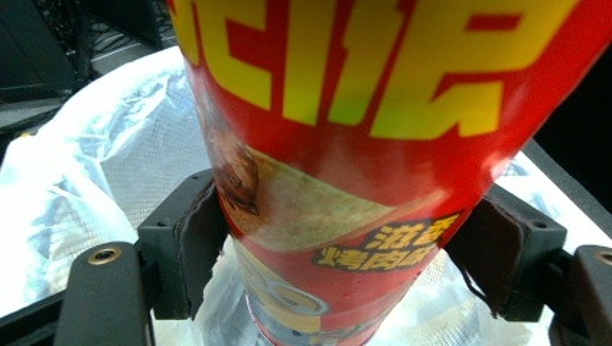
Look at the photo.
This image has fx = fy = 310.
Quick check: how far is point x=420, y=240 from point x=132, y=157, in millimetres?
roughly 165 mm
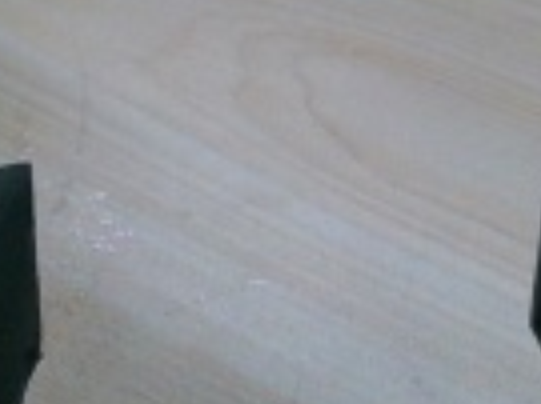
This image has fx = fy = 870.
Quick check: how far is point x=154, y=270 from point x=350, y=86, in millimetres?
roughly 60 mm
